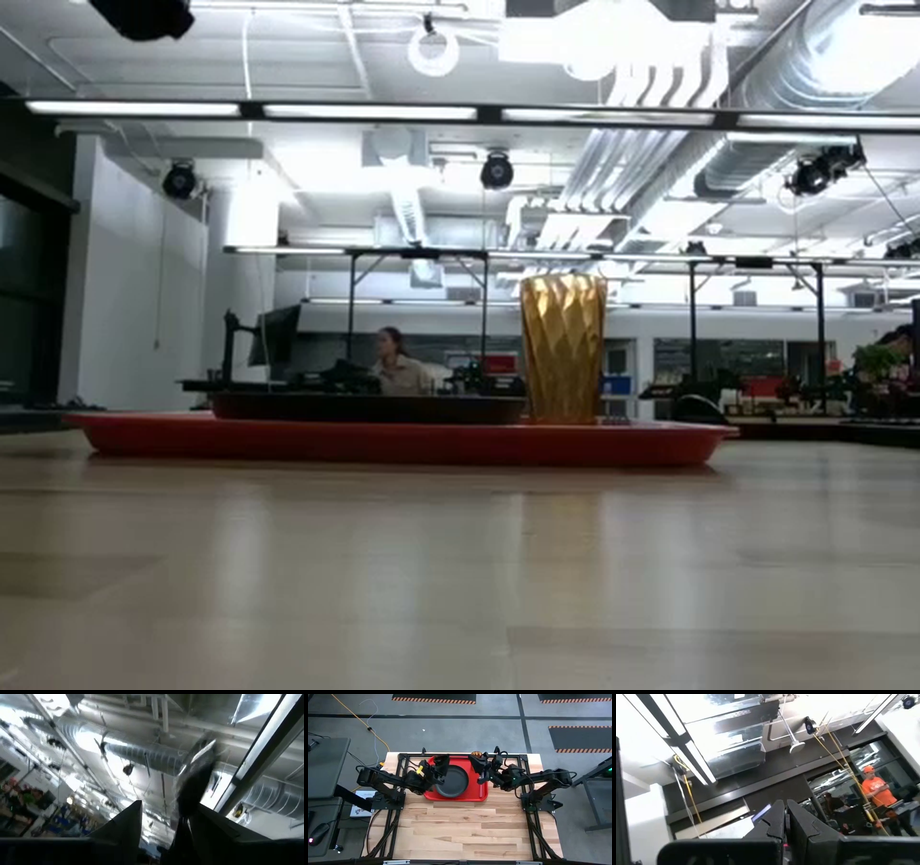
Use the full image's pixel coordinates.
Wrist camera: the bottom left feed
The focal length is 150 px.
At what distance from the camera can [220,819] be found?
0.075 metres

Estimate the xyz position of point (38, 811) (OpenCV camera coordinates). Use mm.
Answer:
(-2790, 754, 3710)

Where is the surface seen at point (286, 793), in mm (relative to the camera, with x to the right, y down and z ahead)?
(1718, 159, 1953)

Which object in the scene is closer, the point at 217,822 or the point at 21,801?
the point at 217,822

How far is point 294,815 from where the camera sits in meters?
2.052

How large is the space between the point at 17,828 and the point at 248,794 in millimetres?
4678

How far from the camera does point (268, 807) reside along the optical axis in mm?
2121

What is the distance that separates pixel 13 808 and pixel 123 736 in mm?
3090

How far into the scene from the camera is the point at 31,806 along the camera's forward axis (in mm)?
3619

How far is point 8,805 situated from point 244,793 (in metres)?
4.549

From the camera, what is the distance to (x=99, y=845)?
0.037 m

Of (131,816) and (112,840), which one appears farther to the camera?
(131,816)

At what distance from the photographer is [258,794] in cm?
207.9

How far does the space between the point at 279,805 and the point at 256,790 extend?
354 mm

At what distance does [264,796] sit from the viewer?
80.96 inches

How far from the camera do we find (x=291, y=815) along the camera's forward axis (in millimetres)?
2066

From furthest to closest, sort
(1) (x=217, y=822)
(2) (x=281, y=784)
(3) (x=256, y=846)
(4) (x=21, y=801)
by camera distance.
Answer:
(4) (x=21, y=801), (2) (x=281, y=784), (1) (x=217, y=822), (3) (x=256, y=846)
